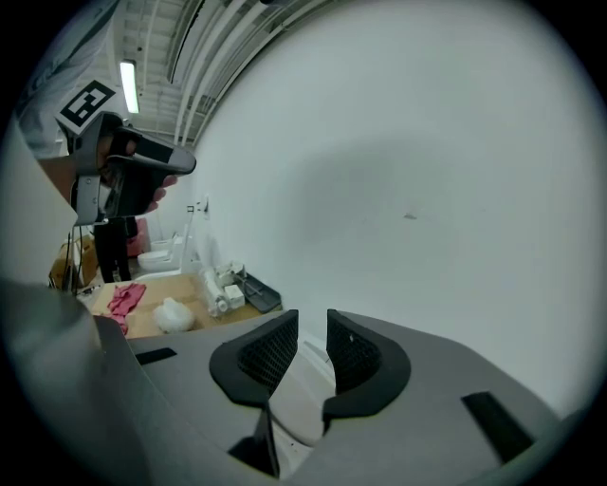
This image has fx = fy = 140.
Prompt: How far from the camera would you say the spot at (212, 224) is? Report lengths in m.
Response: approx. 1.152 meters

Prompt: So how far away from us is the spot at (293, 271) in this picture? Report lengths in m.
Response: approx. 0.495 meters

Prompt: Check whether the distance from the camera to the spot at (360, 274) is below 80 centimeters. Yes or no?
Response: yes

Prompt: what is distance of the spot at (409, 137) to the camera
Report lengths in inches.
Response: approx. 9.5 inches

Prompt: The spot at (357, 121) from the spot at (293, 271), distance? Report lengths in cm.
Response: approx. 50.6 centimeters

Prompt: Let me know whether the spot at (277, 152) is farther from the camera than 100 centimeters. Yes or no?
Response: no

